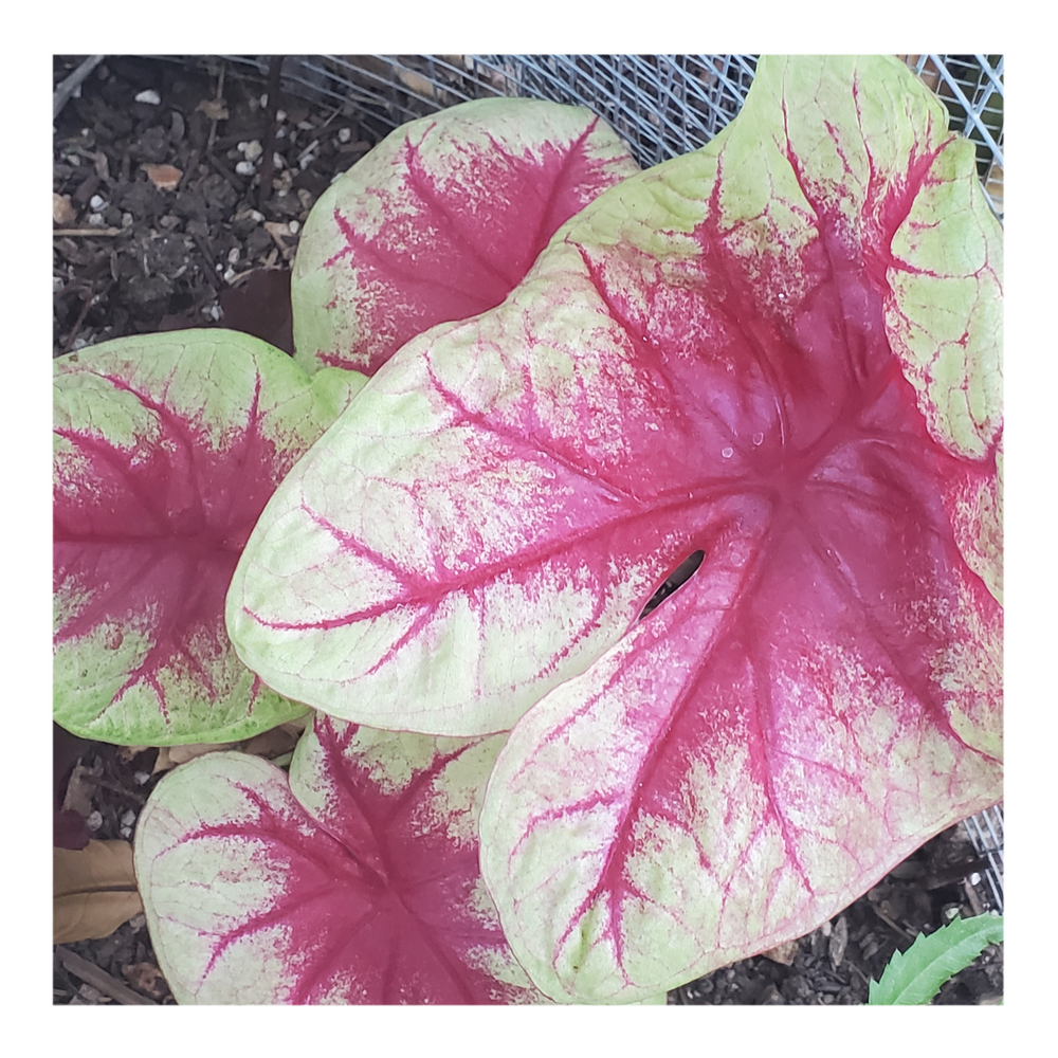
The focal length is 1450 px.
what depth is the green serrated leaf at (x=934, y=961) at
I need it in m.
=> It's roughly 0.523 m from the lens.
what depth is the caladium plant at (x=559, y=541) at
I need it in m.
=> It's roughly 0.457 m from the lens.
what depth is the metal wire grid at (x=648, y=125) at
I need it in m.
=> It's roughly 0.571 m from the lens.
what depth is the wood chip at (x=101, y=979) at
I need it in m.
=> It's roughly 0.548 m from the lens.
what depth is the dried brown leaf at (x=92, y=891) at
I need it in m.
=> It's roughly 0.552 m from the lens.
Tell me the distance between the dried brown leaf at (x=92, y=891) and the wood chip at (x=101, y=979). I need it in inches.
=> About 1.3 in apart.
